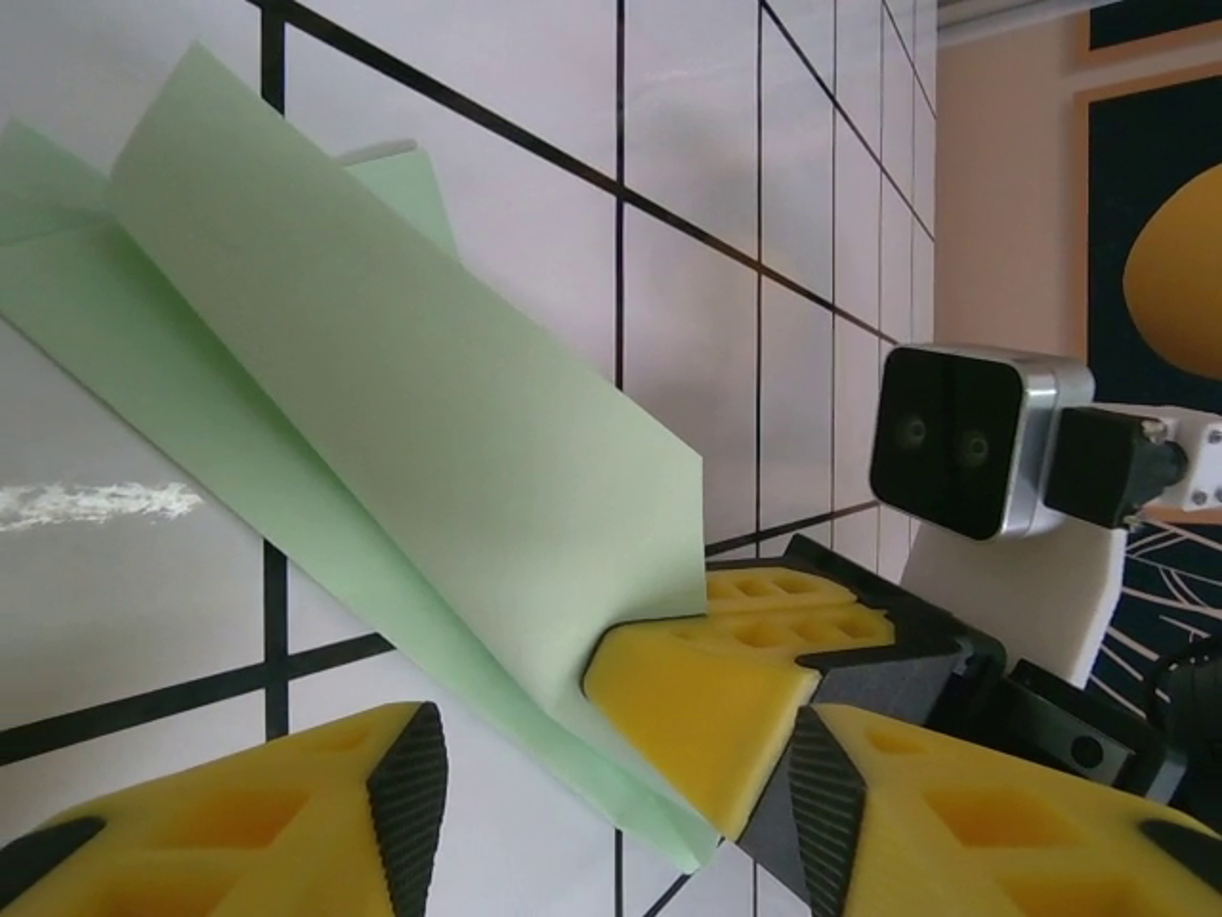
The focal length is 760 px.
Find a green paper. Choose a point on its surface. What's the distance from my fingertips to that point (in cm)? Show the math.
Where the fingertips would meet: pixel (618, 738), depth ≈ 9.4 cm
Green paper: pixel (531, 491), depth ≈ 12.4 cm
Forward = object depth - fingertip depth = 12.4 - 9.4 = 3.0 cm
Right of the fingertips ≈ -1.4 cm
Down from the fingertips ≈ -2.9 cm
Straight-line distance = sqrt(forward^2 + right^2 + down^2) = sqrt(3.0^2 + (-1.4)^2 + (-2.9)^2) = 4.4 cm
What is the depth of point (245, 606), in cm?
10.9
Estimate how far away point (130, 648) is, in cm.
9.6
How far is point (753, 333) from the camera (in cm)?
27.6
